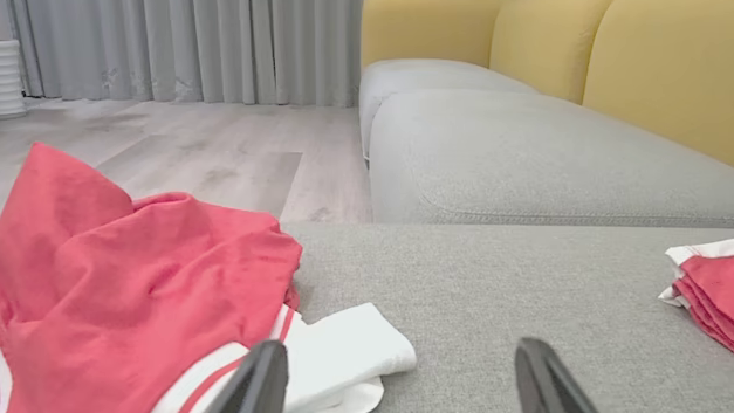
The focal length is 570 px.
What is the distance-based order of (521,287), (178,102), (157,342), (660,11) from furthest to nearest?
(178,102)
(660,11)
(521,287)
(157,342)

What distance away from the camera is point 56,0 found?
146.97 inches

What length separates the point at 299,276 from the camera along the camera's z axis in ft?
1.25

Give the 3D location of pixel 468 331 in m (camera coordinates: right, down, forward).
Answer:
(0.056, 0.068, 0.306)

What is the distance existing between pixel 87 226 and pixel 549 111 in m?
1.11

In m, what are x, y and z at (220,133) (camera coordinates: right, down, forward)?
(-0.701, -0.338, 2.911)

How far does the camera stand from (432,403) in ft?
0.82

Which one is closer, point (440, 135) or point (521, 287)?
point (521, 287)

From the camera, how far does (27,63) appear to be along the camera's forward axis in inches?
150.05

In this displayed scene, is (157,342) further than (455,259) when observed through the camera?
No

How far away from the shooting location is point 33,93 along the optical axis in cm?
387.0

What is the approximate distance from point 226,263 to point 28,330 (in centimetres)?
10.4

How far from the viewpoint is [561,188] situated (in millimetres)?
725

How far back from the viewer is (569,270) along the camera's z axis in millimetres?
385

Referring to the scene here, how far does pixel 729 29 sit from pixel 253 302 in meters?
1.10

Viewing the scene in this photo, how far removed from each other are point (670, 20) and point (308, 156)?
1548 millimetres

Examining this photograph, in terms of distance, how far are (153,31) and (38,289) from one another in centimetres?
386.4

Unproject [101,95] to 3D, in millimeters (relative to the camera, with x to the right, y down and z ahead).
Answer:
(-1679, -687, 3885)

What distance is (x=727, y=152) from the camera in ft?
3.30

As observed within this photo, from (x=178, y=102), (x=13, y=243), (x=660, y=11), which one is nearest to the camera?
(x=13, y=243)

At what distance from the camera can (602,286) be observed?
36.1cm

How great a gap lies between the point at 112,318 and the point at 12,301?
66 mm

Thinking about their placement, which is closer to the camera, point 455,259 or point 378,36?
point 455,259
